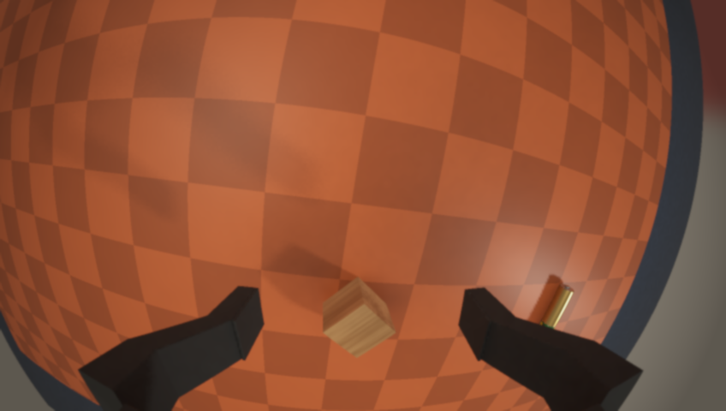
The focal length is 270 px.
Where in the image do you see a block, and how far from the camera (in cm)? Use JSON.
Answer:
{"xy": [357, 318], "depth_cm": 12.2}

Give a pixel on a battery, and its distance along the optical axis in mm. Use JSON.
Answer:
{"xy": [557, 306], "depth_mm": 163}

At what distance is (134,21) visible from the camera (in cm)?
9.0

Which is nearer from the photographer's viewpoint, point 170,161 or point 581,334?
point 170,161

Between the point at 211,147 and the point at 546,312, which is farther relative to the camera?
the point at 546,312

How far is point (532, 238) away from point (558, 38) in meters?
0.135

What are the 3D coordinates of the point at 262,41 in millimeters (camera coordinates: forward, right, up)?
(107, -47, 77)

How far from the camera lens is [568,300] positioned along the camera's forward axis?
15.9 centimetres

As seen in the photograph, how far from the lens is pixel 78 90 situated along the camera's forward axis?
9.2 centimetres

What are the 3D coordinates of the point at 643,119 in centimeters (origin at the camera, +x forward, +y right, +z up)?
(14.6, 25.6, 7.9)

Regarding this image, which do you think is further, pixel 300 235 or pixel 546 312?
pixel 546 312

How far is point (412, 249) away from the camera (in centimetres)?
14.4

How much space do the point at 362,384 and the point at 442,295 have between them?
91 millimetres

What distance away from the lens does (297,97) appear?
117 millimetres

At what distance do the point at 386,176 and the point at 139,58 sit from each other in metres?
0.151

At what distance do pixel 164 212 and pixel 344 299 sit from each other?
108 millimetres

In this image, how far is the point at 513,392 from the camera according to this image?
20.7 cm

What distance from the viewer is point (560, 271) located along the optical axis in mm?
168

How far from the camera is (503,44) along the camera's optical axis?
12.0cm
